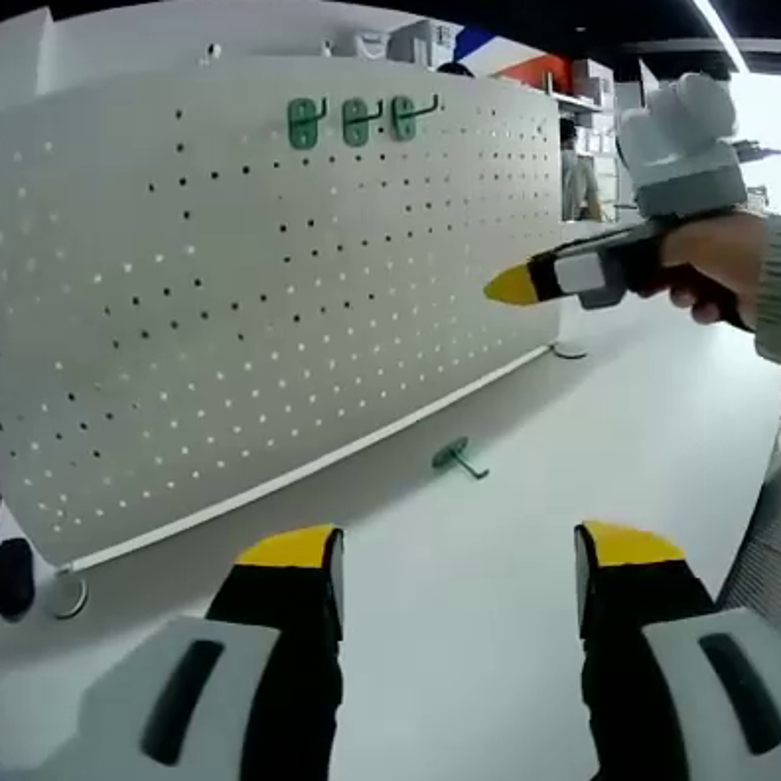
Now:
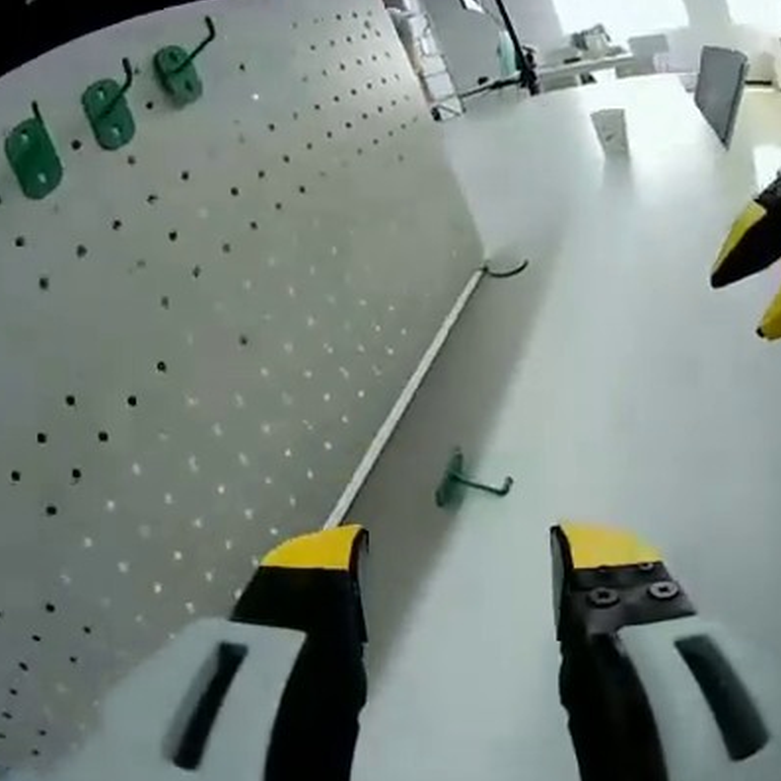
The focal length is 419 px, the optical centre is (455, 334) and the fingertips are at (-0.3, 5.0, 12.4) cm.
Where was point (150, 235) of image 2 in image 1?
[347, 208]
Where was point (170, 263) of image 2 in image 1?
[349, 230]
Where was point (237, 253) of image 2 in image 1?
[393, 245]
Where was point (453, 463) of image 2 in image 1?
[457, 444]
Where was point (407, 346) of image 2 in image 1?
[469, 365]
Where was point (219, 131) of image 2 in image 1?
[415, 166]
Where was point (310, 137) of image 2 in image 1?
[469, 195]
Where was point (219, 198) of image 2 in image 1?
[398, 207]
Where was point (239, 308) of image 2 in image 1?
[376, 278]
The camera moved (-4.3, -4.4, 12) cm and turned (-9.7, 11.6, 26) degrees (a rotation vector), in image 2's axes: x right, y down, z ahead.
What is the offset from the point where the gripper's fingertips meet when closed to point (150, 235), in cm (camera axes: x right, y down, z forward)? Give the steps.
Match in image 1: (347, 208)
Lens distortion: too large to triangulate
Depth by eye ≈ 17.6 cm
Right of the camera ≈ -16.3 cm
Down from the camera ≈ -5.3 cm
From the fingertips = (right, down, depth) − fingertips = (-16.3, -5.3, 17.6) − (-0.3, 5.0, 12.4) = (-16.0, -10.3, 5.2) cm
Is that point where the fingertips would close? no
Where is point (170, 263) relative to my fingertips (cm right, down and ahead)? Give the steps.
Match in image 1: (349, 230)
Lens distortion: too large to triangulate
Depth by eye ≈ 18.7 cm
Right of the camera ≈ -15.5 cm
Down from the camera ≈ -3.9 cm
From the fingertips = (right, down, depth) − fingertips = (-15.5, -3.9, 18.7) − (-0.3, 5.0, 12.4) = (-15.2, -8.9, 6.3) cm
Is that point where the fingertips would close? no
